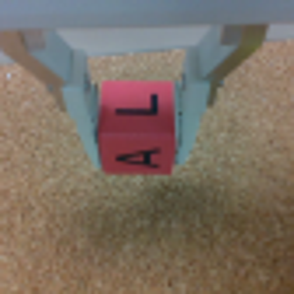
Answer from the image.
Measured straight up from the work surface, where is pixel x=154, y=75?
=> Its height is 0.0cm.
